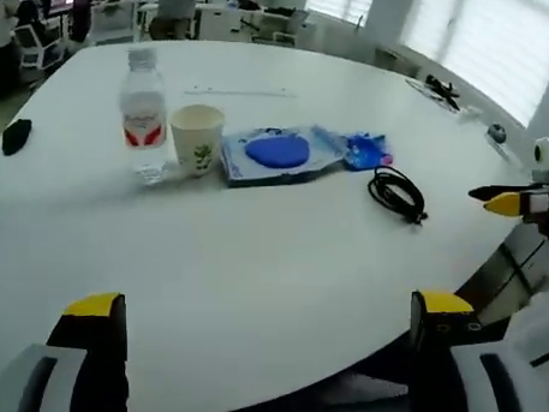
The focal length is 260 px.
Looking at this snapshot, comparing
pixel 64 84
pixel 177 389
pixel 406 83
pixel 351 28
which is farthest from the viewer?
pixel 351 28

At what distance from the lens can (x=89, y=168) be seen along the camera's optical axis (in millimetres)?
300

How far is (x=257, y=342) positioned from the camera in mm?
213

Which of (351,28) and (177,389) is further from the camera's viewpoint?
(351,28)

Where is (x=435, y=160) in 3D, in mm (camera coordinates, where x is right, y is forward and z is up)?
(426, 566, 111)

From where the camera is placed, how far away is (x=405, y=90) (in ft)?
3.43

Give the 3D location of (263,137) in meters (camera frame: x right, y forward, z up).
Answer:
(-0.018, 0.428, 0.118)

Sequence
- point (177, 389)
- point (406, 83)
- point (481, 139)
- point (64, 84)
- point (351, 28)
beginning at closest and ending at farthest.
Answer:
point (177, 389) → point (64, 84) → point (481, 139) → point (406, 83) → point (351, 28)

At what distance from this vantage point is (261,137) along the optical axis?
427mm

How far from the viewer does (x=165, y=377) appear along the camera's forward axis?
169mm

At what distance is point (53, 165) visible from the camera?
28.3 cm

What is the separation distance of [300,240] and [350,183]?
158 millimetres

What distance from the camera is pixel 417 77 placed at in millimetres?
2155

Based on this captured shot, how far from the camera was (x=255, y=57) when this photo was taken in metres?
0.82

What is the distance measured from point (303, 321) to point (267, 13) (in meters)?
3.58

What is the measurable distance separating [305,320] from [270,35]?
351.2 cm

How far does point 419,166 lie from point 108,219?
0.60m

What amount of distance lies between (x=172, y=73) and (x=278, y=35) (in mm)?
2671

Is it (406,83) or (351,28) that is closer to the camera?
(406,83)

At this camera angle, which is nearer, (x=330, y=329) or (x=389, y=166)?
(x=330, y=329)

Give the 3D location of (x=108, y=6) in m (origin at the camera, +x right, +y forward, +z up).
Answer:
(-1.500, 1.372, 1.757)

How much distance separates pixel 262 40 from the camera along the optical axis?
277.8cm

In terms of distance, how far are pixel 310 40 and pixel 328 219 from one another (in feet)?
10.73
